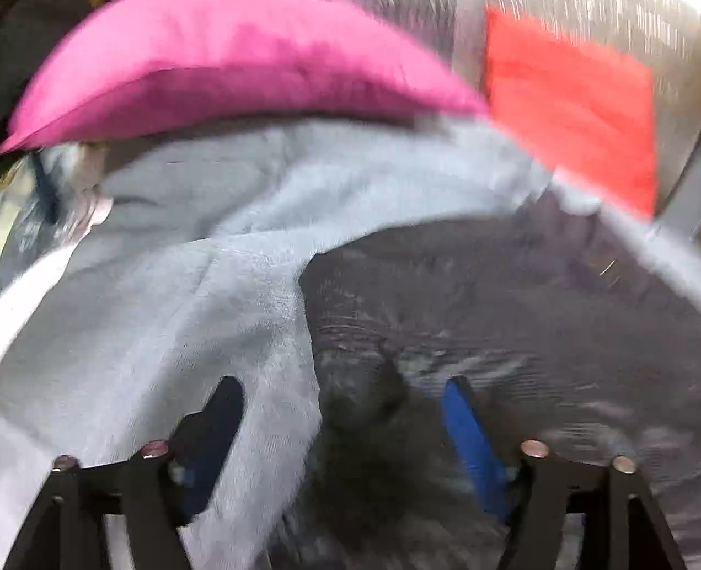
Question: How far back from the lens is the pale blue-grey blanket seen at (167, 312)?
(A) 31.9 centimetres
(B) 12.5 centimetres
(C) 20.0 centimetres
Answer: (C) 20.0 centimetres

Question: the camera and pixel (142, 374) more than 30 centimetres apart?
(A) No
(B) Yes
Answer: (A) No

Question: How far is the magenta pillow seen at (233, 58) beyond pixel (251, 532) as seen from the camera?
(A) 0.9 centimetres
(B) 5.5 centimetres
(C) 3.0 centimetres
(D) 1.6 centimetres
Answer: (B) 5.5 centimetres

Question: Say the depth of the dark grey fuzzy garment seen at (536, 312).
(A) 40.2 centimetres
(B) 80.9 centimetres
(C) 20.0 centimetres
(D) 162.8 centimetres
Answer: (C) 20.0 centimetres

